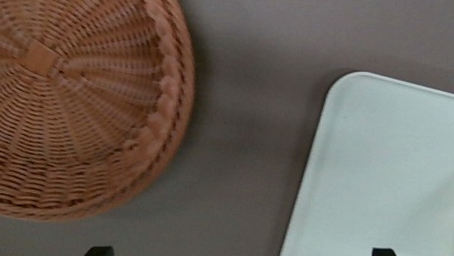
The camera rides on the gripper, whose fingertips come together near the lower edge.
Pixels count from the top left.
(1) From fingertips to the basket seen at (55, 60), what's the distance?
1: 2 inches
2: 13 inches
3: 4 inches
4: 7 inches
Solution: 2
